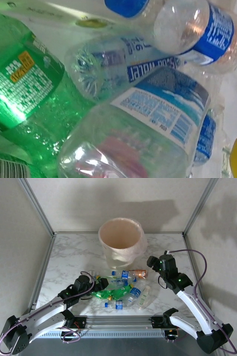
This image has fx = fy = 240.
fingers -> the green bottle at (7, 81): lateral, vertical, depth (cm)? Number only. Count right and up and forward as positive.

(-5.6, +0.6, +4.0)

